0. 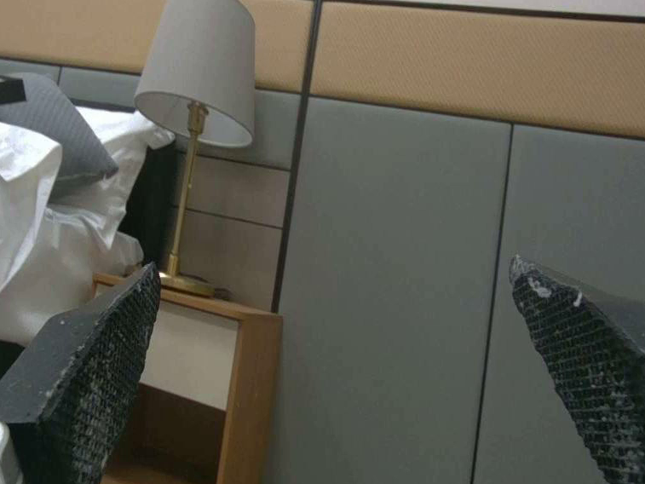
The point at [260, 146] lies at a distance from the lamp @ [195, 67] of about 0.286 meters.
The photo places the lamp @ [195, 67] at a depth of 0.950 meters.
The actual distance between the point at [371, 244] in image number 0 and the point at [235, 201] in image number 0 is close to 0.400 meters.
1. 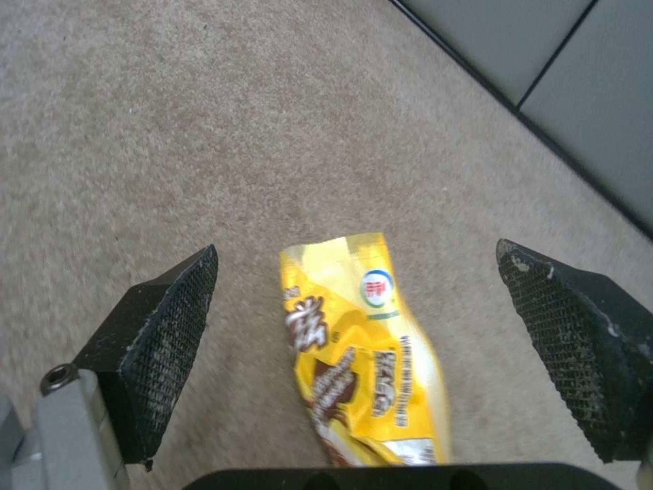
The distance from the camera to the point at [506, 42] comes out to 0.517 meters.
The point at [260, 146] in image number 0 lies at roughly 1.195 meters from the camera.
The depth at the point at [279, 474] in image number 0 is 1.085 meters.
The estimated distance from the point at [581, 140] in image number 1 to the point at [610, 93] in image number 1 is 0.058 meters.
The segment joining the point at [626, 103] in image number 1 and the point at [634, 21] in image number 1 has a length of 0.083 meters.
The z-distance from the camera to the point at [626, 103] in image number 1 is 0.483 meters.
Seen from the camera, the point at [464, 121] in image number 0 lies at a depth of 1.111 meters.
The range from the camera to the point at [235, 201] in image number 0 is 1.191 meters.
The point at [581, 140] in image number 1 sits 0.524 meters from the camera.
